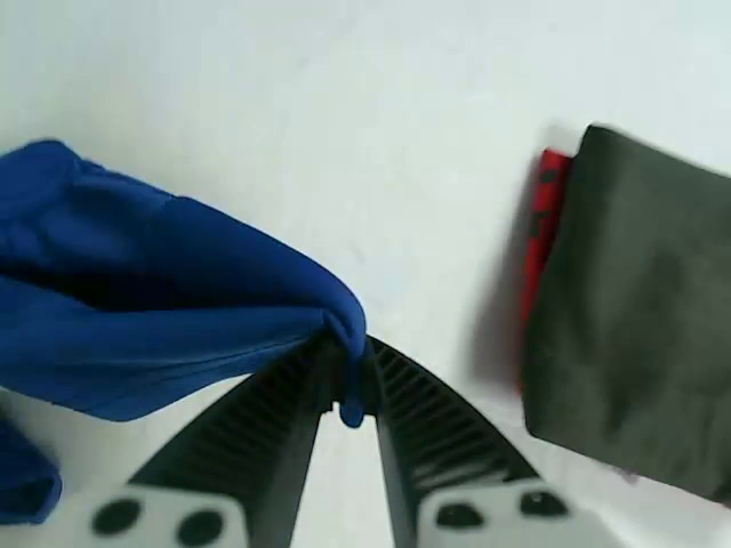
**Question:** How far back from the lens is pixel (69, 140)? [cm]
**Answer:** roughly 26.8 centimetres

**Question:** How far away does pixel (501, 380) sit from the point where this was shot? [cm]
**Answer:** roughly 26.4 centimetres

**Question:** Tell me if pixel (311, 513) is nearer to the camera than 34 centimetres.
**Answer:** yes

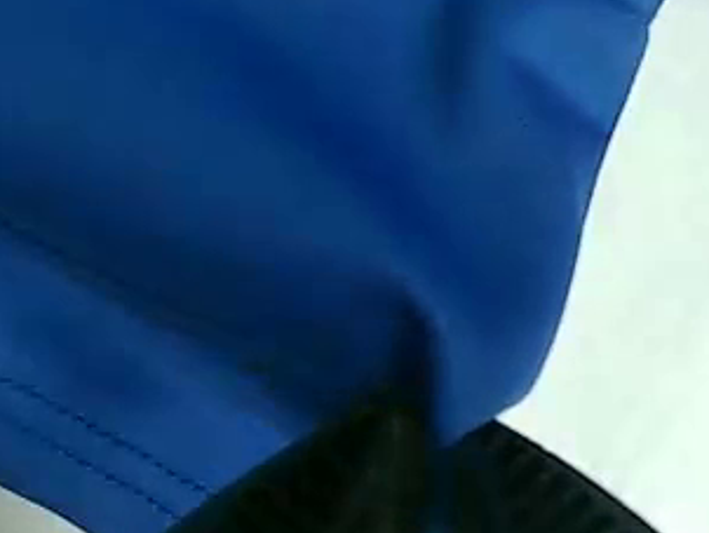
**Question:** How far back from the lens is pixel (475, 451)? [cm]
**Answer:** roughly 12.5 centimetres

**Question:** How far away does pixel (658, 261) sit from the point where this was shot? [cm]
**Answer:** roughly 18.2 centimetres

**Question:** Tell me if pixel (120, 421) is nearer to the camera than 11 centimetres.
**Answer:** no

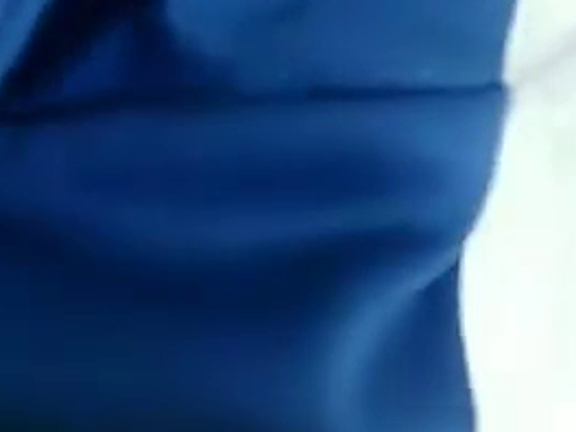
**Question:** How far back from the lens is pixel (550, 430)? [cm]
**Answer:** roughly 12.0 centimetres

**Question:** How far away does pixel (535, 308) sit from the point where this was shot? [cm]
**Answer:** roughly 11.2 centimetres

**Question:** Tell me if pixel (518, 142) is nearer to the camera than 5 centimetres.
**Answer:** no

